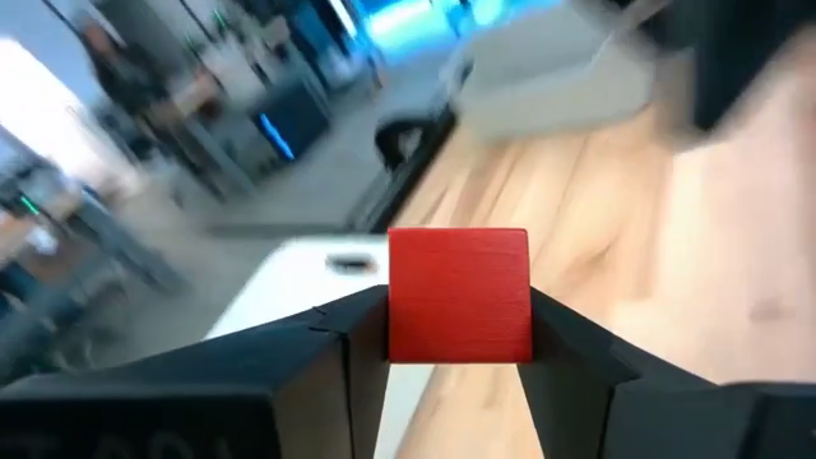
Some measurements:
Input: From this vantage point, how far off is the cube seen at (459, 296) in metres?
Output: 0.091 metres
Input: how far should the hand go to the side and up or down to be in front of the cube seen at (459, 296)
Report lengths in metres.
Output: right 0.000 metres and up 0.011 metres
